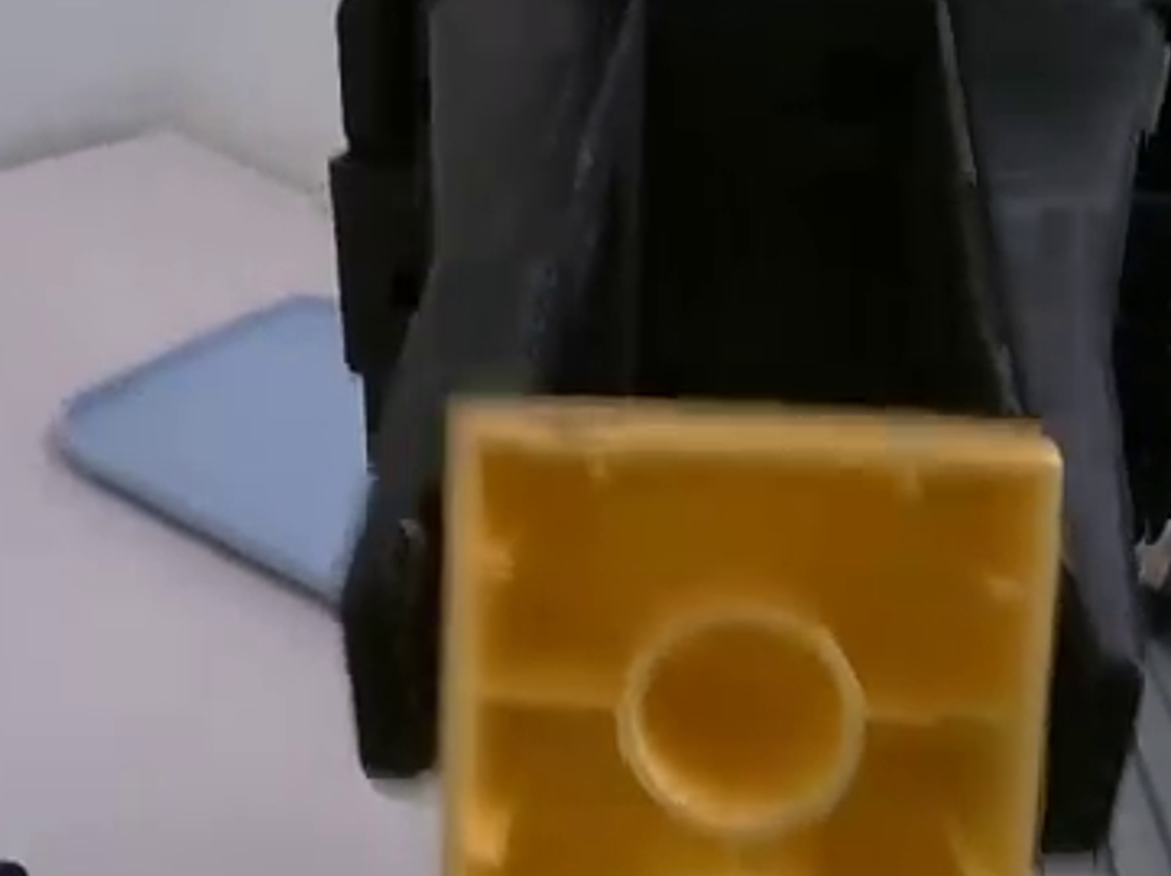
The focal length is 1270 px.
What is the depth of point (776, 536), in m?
0.07
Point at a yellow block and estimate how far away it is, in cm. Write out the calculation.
Pixel: (750, 631)
Endpoints: (449, 821), (1033, 833)
Size in the image = √((1033 - 449)² + (833 - 821)²) = 584 px
True size ≈ 3.1 cm
Distance = focal length × true size / size in the image = 1270 × 3.1 / 584 = 6.7 cm
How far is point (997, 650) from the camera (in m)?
0.07
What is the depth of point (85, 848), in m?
0.36
